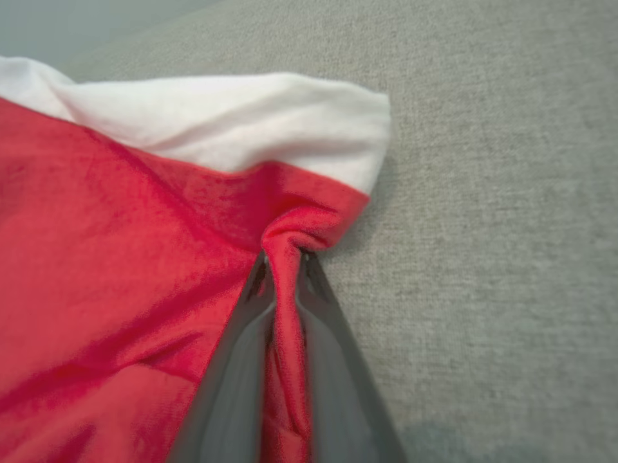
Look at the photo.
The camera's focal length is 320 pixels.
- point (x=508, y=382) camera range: 0.073 metres.
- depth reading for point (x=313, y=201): 0.084 metres.
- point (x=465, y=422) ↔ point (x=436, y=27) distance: 0.149 metres.
